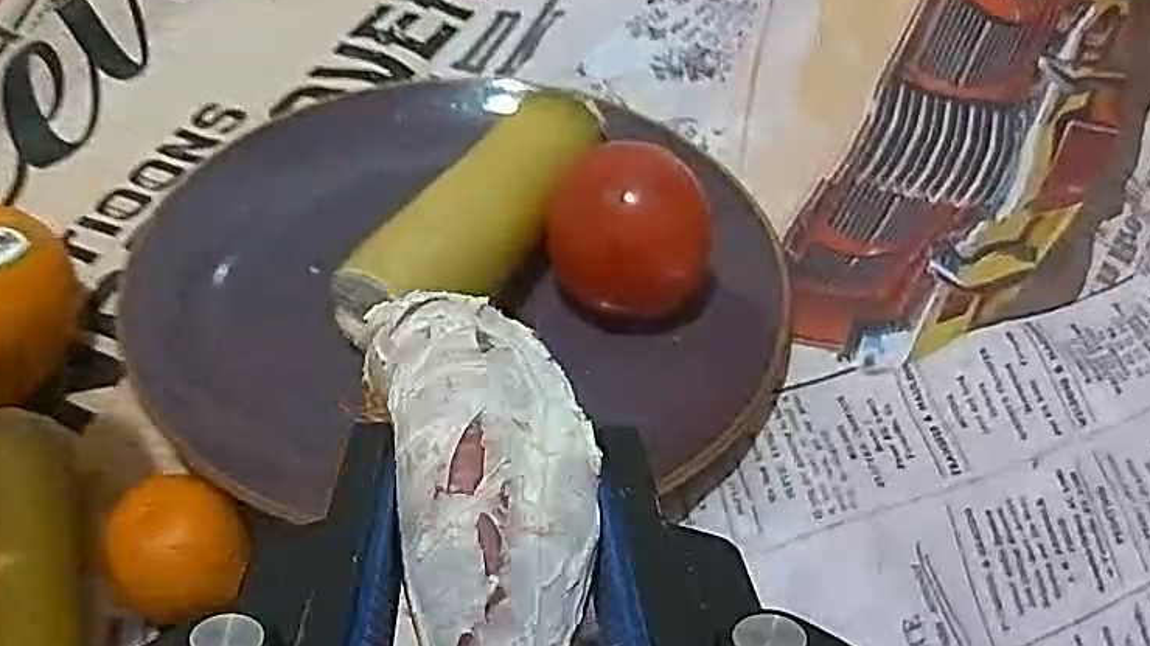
If a cursor moved straight across the picture from right to left, would it pass the small tangerine near (174, 547) before the red tomato near (628, 227)? no
With pixel x growing to the right, is the x of the red tomato near (628, 227) minus the x of the long yellow cylinder fruit near (10, 556) positive or negative? positive
